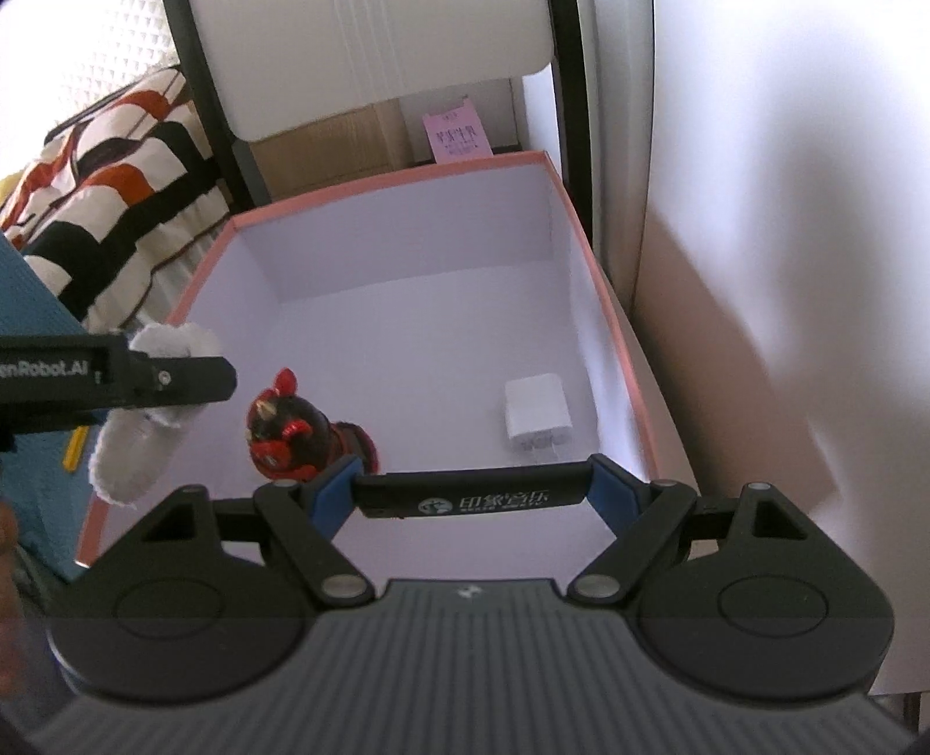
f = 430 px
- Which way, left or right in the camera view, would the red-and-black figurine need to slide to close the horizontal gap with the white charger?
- Right
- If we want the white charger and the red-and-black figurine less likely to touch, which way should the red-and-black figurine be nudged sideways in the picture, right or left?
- Left
